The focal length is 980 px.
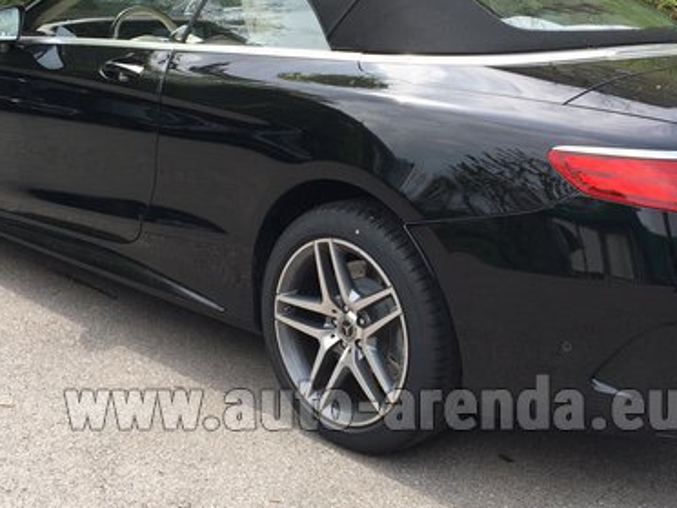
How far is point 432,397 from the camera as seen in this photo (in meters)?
2.71

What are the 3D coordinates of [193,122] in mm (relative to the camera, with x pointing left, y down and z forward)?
(480, -435, 3243)

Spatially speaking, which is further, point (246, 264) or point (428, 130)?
point (246, 264)

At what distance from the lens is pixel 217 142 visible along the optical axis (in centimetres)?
317

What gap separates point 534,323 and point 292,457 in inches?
35.8

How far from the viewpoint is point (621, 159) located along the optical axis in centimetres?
233

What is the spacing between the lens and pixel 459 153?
2.56 meters

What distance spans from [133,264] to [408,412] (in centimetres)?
132

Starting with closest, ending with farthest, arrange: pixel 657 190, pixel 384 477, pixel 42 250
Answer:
pixel 657 190
pixel 384 477
pixel 42 250

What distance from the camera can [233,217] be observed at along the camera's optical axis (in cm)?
316

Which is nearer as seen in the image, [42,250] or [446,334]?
[446,334]

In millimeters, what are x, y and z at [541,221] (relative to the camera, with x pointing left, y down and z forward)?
(-501, -81, 2404)

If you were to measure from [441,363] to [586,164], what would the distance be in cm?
68

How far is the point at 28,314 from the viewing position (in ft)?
13.3

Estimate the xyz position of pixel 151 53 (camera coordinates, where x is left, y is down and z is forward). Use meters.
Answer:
(0.66, -0.71, 3.47)

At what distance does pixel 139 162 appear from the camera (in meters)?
3.46

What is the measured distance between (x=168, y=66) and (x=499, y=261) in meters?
1.50

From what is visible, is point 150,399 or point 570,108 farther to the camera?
point 150,399

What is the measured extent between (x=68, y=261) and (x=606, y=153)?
2.34 m

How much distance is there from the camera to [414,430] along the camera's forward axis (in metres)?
2.80

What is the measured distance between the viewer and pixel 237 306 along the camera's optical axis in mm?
3282

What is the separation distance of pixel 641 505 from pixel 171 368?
1.68m

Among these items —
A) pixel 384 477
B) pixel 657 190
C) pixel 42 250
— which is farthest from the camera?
pixel 42 250
